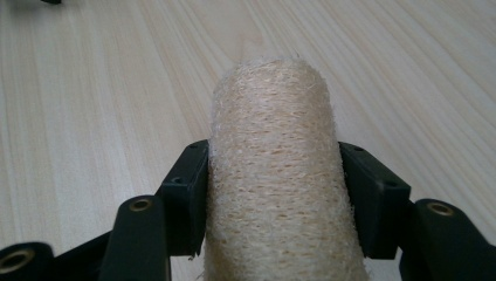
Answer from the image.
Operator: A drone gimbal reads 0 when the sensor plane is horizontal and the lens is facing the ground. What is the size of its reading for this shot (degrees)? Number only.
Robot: 24
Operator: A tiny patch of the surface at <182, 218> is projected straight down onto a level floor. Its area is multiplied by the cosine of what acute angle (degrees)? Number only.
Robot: 39
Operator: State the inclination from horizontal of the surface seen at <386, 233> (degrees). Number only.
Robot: 39
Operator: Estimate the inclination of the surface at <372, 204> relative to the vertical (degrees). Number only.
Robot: 10
